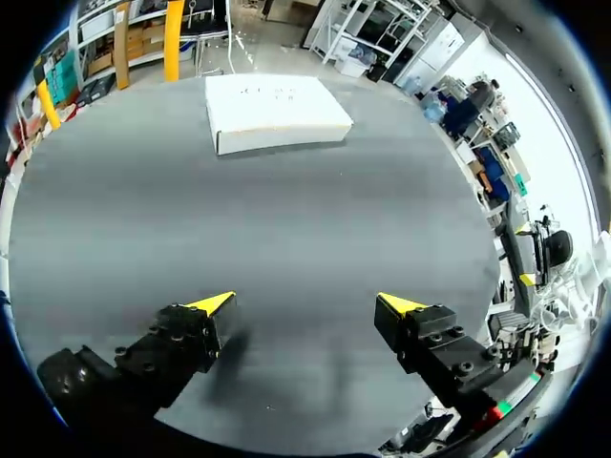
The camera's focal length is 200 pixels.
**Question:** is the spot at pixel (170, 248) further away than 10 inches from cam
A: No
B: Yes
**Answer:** A

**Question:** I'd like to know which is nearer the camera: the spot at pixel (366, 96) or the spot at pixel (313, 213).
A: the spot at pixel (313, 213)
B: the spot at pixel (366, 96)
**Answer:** A

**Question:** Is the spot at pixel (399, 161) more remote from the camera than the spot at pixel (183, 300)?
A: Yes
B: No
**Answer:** A

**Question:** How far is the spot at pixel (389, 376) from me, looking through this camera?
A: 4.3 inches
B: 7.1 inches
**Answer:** B

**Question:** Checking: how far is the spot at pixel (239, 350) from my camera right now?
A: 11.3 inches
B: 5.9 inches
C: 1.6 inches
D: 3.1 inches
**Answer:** B

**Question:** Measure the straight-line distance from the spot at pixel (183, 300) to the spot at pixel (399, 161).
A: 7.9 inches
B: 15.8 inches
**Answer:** B

